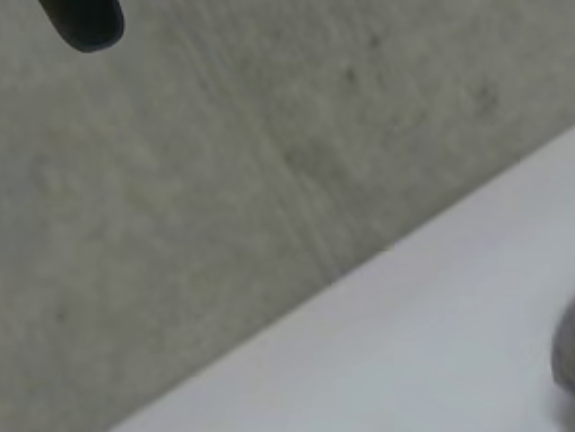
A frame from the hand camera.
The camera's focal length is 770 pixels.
Ranking point (x=342, y=169) and point (x=167, y=431) by depth, the farther comes out as point (x=342, y=169).
Going straight from point (x=342, y=169) to point (x=167, y=431) covers 26.5 cm.
The camera is separated from point (x=358, y=183) by 69.2 cm.
Looking through the camera, point (x=436, y=38) is about 70.7 cm away.
From where the picture was taken, point (x=334, y=67) is about 68.3 cm away.
